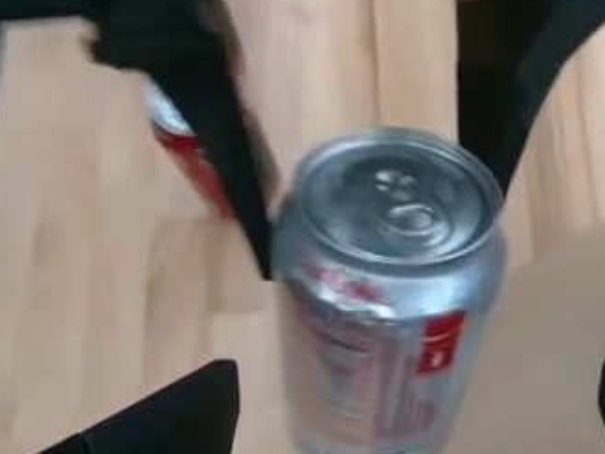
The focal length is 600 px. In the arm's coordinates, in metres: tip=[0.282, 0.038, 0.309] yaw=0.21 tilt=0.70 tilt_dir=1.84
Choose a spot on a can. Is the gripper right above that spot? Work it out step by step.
Can: at (381, 311)
Going straight down, the gripper lands at: (417, 418)
Offset right in the picture ≈ -0.009 m
Offset up in the picture ≈ 0.020 m
Picture right, in the arm's axes = (cos(yaw), sin(yaw)) = (cos(0.21), sin(0.21)) = (0.978, 0.208)
Picture up, in the arm's axes = (-sin(yaw), cos(yaw)) = (-0.208, 0.978)
Move = offset right × picture right + offset up × picture up = -0.009 × (0.978, 0.208) + 0.020 × (-0.208, 0.978) = (-0.013, 0.018) m
New position = tip + move = (0.282, 0.038) + (-0.013, 0.018) = (0.269, 0.056) m
Length of the move = √((-0.013)² + 0.018²) = 0.022 m
Lined up (within 0.02 m)? 0.022 ≥ 0.02, so no
